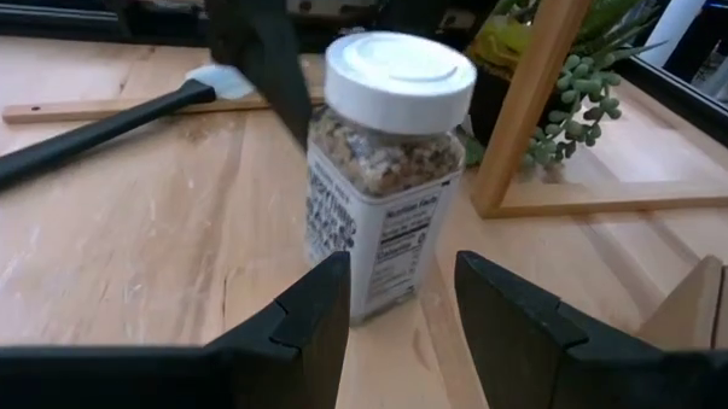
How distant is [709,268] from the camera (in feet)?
0.474

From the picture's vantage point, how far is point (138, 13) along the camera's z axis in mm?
344

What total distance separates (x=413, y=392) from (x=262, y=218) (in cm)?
11.4

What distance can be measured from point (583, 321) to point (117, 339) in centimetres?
16.1

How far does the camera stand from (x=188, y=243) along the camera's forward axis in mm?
190

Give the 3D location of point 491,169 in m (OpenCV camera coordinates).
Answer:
(0.070, -0.019, 0.215)

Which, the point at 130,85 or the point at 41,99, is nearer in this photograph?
the point at 41,99

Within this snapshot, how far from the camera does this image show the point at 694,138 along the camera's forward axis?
34.2 centimetres

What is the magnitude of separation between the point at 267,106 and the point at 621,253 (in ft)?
0.823

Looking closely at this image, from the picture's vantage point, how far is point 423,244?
15.5 centimetres

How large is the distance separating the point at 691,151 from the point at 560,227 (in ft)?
0.632

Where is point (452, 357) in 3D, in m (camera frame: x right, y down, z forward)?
(0.036, 0.063, 0.161)

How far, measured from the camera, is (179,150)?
24.4 cm

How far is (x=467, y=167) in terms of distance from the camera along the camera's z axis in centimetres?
26.4

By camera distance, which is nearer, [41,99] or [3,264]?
[3,264]

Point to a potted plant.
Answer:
[563,86]

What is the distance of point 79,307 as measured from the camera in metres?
0.159

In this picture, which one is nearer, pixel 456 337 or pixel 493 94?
pixel 456 337
